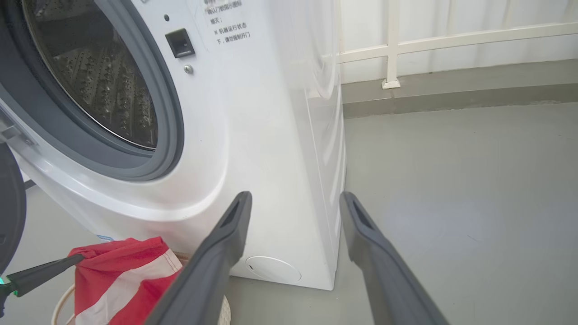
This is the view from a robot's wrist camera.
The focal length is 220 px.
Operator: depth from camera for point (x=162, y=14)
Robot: Somewhere near 7.3 inches.
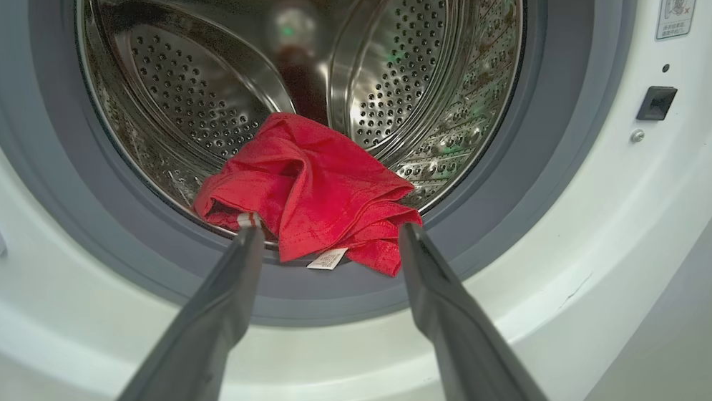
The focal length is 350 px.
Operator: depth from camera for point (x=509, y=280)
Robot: Somewhere near 11.2 inches.
